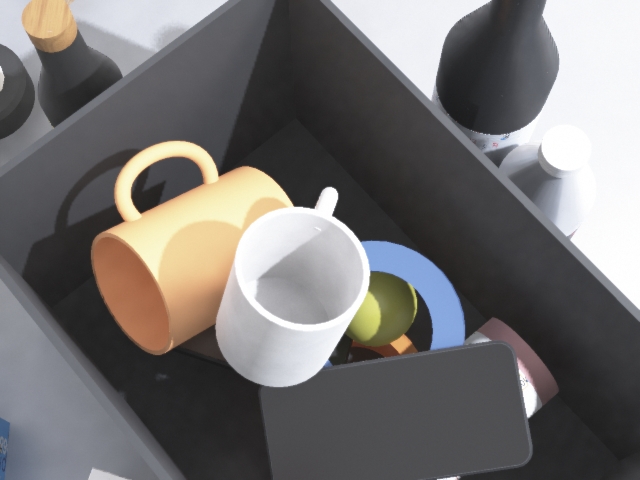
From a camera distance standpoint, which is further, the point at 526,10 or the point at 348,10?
the point at 348,10

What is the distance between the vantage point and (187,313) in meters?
0.617

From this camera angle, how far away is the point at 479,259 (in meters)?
0.717

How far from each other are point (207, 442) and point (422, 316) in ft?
0.623

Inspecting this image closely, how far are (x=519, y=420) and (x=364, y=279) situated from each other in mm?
147

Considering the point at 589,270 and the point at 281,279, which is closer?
the point at 589,270

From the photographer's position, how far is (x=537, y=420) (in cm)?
77.0

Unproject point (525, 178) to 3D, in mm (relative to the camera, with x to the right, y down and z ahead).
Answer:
(131, -39, 656)

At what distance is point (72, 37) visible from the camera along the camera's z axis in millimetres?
635

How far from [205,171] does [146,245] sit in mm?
80

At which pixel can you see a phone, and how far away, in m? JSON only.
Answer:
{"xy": [401, 417], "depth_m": 0.631}

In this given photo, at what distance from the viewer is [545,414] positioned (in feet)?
2.531

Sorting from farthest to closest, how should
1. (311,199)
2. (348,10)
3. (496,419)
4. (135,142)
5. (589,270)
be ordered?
(348,10)
(311,199)
(135,142)
(496,419)
(589,270)

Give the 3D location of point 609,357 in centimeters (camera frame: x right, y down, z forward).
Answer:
(18.1, 7.3, 64.2)

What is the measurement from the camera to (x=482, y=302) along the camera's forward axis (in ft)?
2.543

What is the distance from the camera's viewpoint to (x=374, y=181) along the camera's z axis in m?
0.794

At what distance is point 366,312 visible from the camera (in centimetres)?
68.3

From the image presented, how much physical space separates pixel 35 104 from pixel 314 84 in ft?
0.843
